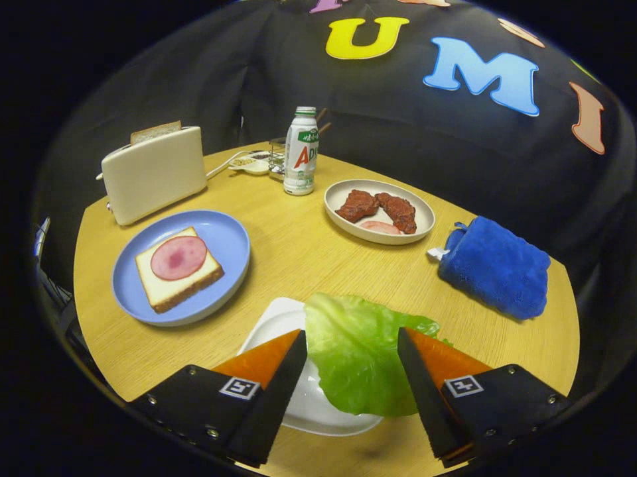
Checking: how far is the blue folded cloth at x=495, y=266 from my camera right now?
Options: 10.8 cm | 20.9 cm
20.9 cm
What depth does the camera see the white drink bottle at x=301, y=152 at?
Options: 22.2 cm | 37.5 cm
37.5 cm
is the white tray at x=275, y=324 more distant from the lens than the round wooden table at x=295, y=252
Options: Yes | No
No
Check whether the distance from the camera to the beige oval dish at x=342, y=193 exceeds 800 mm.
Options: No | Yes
No
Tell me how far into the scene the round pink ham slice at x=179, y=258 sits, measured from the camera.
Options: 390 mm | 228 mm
228 mm
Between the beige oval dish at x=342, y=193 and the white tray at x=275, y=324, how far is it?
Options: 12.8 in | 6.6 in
12.8 in
